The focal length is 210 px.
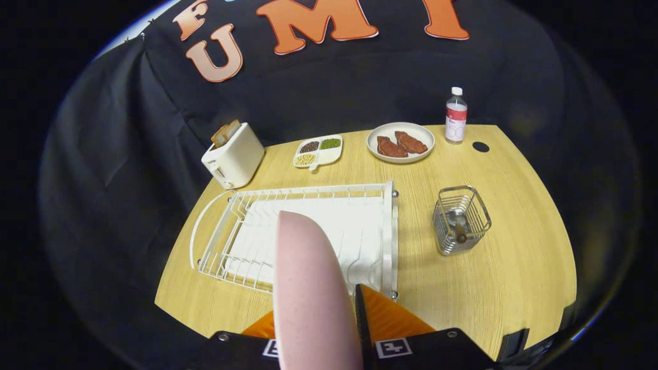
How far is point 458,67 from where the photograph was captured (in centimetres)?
44.4

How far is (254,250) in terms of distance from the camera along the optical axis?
42.1 centimetres

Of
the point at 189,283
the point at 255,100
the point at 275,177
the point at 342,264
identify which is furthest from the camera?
the point at 255,100

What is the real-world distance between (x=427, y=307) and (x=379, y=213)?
22.7 cm

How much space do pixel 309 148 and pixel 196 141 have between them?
25.68 inches

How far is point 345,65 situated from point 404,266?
2.107 feet

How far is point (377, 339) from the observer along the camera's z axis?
6.7 centimetres

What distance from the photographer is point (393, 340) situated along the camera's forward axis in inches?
2.36

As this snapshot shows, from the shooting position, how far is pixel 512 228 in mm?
284

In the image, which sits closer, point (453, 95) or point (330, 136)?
point (453, 95)

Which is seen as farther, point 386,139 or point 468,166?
point 386,139

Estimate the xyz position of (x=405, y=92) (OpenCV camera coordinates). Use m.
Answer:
(0.241, -0.349, 0.575)

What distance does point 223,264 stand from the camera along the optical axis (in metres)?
0.41

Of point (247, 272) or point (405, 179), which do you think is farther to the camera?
point (405, 179)

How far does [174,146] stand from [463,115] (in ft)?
3.74

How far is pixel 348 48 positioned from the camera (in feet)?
1.63

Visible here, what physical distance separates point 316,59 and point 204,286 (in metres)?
0.80

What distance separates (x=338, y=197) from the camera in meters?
0.46

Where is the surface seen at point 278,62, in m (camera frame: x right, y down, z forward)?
(-0.171, -0.479, 0.565)

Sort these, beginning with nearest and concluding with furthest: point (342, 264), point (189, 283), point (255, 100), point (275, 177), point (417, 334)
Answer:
point (417, 334) → point (342, 264) → point (189, 283) → point (275, 177) → point (255, 100)

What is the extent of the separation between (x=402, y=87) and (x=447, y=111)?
0.618 ft

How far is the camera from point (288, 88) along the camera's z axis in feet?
2.11

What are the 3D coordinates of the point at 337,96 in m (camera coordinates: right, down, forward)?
(0.026, -0.345, 0.640)
